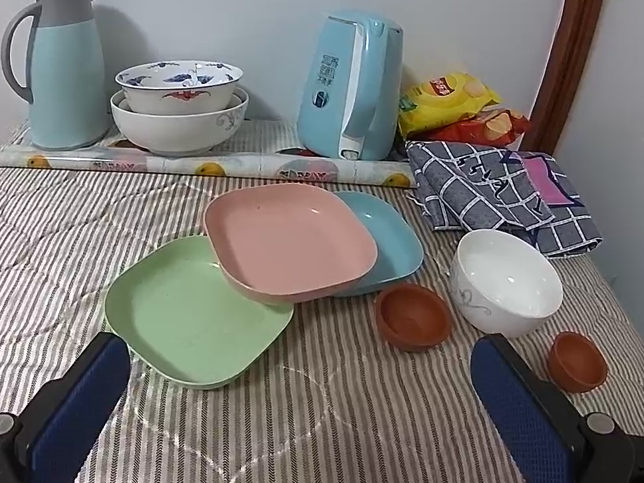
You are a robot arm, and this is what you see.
Would the green plate at (173, 305) have to move rightward in the picture to reach its centre?
1. yes 2. no
=> 1.
Would the white bowl at (505, 287) be left of centre in a horizontally flipped copy of this image?
1. no 2. yes
=> 2.
